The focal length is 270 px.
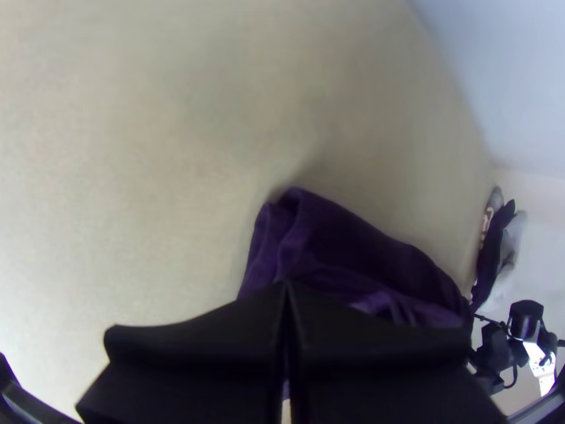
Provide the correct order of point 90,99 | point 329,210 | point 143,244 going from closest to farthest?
point 90,99, point 143,244, point 329,210

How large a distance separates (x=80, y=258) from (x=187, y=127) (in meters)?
0.079

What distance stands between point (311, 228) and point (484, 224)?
63.3 centimetres

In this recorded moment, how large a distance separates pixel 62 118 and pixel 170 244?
0.262ft

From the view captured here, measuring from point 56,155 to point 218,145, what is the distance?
0.080 metres

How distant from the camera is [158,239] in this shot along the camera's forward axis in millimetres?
119

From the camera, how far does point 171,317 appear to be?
5.01 inches

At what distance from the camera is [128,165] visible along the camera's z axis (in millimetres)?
105

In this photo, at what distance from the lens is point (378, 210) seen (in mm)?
223

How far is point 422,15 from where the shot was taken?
1.246 ft

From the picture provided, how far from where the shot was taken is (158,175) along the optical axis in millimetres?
115

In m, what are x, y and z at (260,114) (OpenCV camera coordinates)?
(-0.012, -0.053, 0.140)

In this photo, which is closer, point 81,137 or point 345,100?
point 81,137

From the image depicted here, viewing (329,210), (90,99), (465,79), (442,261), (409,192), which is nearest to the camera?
(90,99)

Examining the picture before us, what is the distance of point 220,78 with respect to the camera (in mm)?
123

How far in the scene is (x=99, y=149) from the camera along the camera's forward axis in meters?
0.095

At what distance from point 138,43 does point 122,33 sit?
0.011m

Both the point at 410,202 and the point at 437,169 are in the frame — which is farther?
the point at 437,169

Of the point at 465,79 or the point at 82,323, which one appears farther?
the point at 465,79

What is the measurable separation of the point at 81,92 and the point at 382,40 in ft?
0.764

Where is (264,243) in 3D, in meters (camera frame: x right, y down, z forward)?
(-0.010, 0.016, 0.143)

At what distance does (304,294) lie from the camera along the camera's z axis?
80 mm

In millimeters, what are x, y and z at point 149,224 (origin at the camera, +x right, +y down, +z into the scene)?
(-62, 5, 115)
